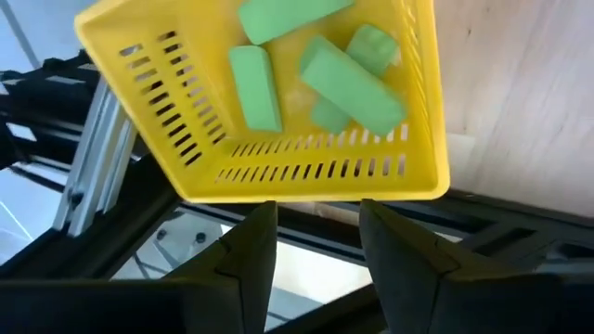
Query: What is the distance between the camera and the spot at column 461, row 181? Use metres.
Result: ~0.171 metres
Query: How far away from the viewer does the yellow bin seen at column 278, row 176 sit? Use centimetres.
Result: ~17.4 centimetres
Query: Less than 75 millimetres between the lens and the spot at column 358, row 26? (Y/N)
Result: N
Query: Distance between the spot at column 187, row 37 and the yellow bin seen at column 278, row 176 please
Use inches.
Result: ~4.0 inches
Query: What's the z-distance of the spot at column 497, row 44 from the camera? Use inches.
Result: ~5.0 inches
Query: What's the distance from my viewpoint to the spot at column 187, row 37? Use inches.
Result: ~7.2 inches
